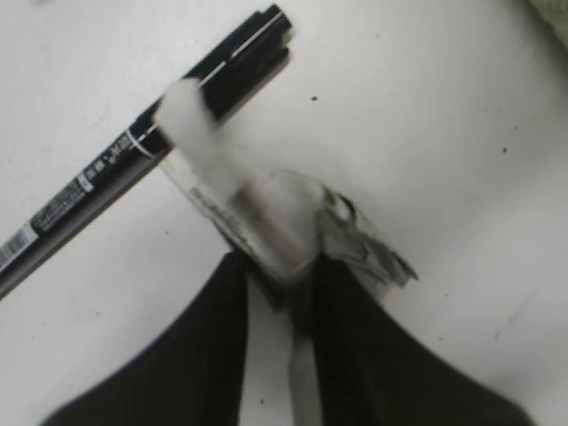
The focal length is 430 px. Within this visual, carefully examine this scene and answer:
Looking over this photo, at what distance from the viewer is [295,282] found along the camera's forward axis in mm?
116

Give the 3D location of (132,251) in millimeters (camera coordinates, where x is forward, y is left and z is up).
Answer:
(122, 43, -16)

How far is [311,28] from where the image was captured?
11.2 centimetres

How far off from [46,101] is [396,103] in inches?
3.60

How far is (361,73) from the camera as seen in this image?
11.4 centimetres

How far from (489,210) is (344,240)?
4.3cm

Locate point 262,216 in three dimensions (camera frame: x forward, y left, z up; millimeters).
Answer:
(111, 6, -5)

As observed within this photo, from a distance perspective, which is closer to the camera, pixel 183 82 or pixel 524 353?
pixel 183 82

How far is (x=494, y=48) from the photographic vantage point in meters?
0.114

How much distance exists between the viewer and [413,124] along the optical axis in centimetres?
11.7

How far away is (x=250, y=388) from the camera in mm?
132

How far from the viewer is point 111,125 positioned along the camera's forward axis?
11.5 centimetres

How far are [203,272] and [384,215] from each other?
5.4cm

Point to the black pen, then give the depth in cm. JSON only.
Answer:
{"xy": [133, 146], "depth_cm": 10.9}

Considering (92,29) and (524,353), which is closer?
(92,29)

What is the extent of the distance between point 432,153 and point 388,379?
71 millimetres

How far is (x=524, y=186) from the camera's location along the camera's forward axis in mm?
121

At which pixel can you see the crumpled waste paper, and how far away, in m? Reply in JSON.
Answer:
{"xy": [285, 221], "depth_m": 0.111}
